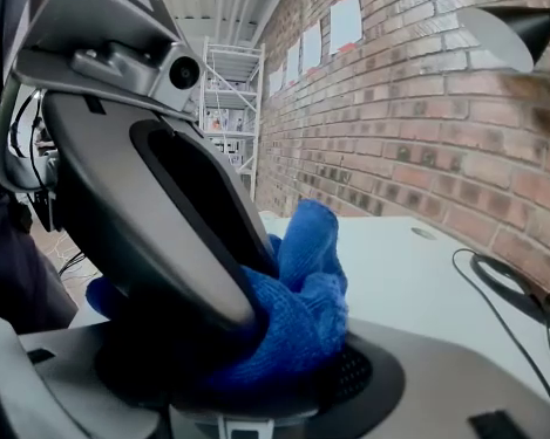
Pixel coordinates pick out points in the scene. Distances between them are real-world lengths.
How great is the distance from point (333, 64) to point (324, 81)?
93 millimetres

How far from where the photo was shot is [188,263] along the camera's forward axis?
49 millimetres

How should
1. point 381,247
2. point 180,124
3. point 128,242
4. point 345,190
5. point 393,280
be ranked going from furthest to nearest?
1. point 345,190
2. point 381,247
3. point 393,280
4. point 180,124
5. point 128,242

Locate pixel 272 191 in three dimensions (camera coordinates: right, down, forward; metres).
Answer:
(-0.018, -0.238, 1.484)

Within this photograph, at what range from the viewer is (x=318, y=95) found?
30.97 inches

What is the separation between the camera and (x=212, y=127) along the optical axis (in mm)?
2121

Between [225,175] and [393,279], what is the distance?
0.668 feet

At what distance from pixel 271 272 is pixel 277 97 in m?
1.564

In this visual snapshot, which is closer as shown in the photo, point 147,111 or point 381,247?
point 147,111

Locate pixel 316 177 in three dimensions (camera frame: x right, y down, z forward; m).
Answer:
(0.208, -0.210, 0.875)

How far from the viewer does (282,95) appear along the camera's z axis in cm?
118.4

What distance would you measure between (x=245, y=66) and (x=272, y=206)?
171.8 centimetres

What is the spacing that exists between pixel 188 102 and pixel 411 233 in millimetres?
411

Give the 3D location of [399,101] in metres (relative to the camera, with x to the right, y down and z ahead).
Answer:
(0.375, -0.341, 0.418)

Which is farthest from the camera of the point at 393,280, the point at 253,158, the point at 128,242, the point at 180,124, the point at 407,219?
the point at 253,158

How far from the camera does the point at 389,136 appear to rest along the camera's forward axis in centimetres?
47.4

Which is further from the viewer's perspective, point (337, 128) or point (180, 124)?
point (337, 128)

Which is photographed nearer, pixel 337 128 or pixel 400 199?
pixel 400 199

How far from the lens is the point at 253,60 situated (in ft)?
5.014

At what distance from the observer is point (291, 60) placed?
98.4 centimetres

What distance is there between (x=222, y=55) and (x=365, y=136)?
1.820 metres

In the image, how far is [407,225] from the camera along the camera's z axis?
0.362 metres

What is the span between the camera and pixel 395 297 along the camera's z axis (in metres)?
0.152
